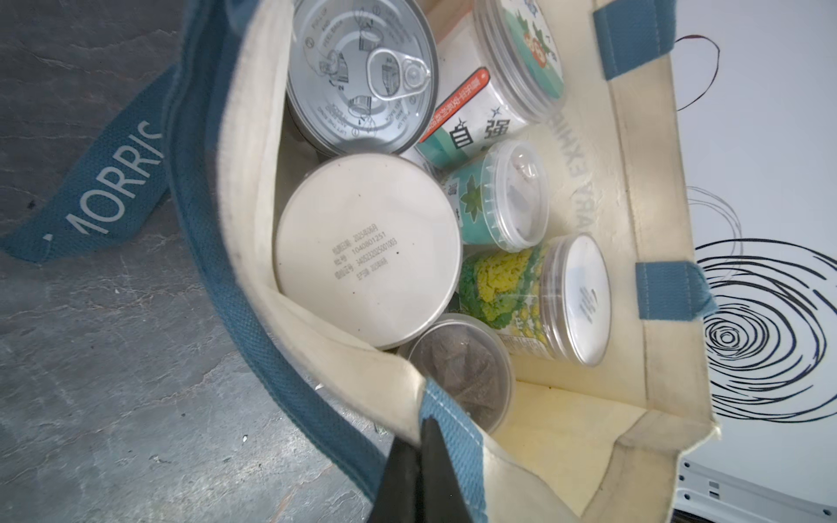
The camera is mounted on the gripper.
(1) If the arms must not cross, with one working from the image's left and the other from its right, which object goes to the left arm, the pull-tab jar at (362, 77) or the yellow-green jar at (533, 299)?
A) the pull-tab jar
B) the yellow-green jar
Solution: A
(2) After rotating the picture a whole turn, is the yellow-green jar at (533, 299) on the left or right of the pull-tab jar at (362, 77)?
A) right
B) left
Solution: A
(3) If the yellow-green jar at (533, 299) and the white-ended jar at (367, 249) swapped places, would the yellow-green jar at (533, 299) look smaller to the camera afterward?
A) no
B) yes
Solution: A
(4) Suppose the robot picks up the print-lid jar at (522, 58), then the white-ended jar at (367, 249). Which way does its hand move between the picks, left or right?
A) right
B) left
Solution: B
(5) From the camera's view, which side of the white-ended jar at (367, 249) faces away from the print-lid jar at (522, 58), right or left, so a sideways reach there won't hit the print-lid jar at (522, 58)?
A) left
B) right
Solution: A
